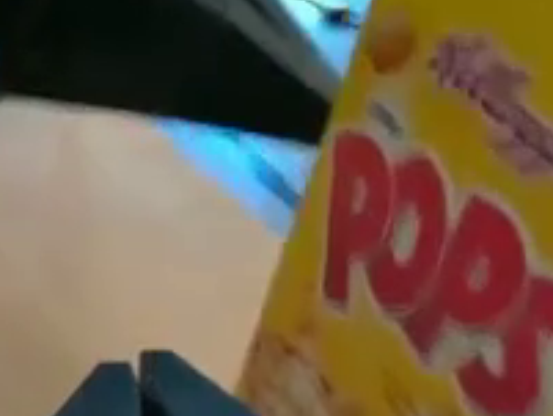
Distance (the surface at 298,296, the yellow box seen at 535,287) ... 0.054 m.
farthest of the surface at 326,183 and the yellow box seen at 535,287 ... The surface at 326,183.
depth to the surface at 105,196 ... 0.266 m.
distance from camera to the surface at 160,304 ... 0.233 m.
